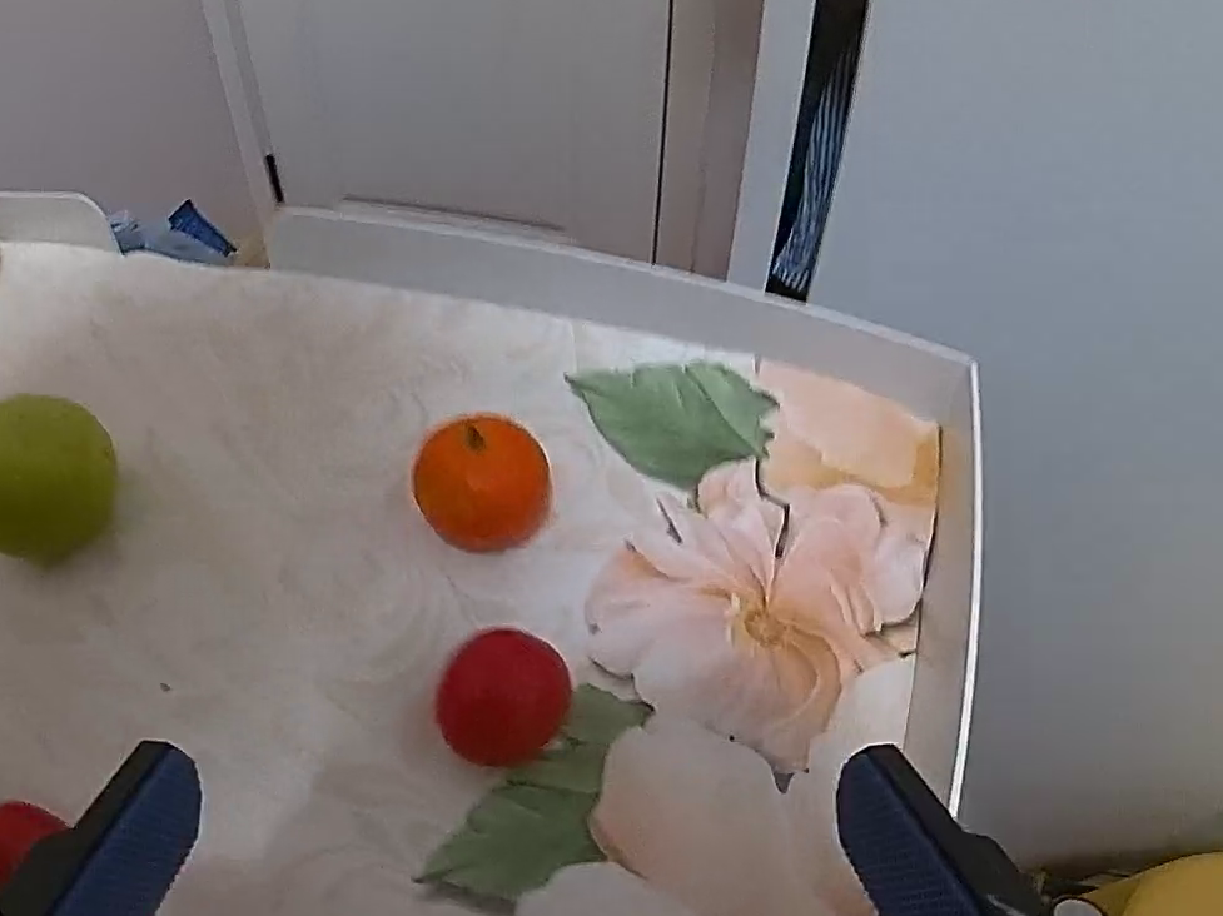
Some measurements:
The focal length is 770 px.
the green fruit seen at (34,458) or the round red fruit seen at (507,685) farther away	The green fruit.
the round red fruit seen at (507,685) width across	2.9 centimeters.
